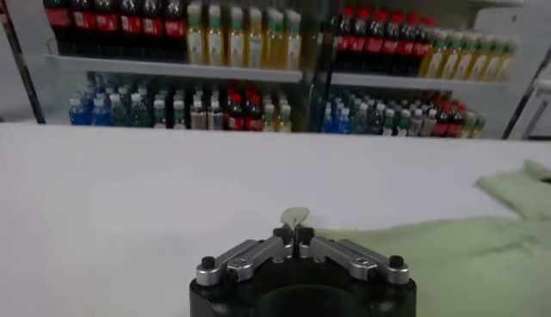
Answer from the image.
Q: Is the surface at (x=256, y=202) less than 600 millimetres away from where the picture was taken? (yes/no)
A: Yes
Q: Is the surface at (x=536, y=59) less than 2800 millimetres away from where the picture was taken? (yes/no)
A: Yes
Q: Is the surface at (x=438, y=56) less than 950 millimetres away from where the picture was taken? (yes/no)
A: No
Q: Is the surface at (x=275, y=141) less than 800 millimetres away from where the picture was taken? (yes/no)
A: Yes
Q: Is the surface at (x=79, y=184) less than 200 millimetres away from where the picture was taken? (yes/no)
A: No
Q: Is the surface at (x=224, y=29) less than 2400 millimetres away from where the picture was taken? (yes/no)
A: Yes
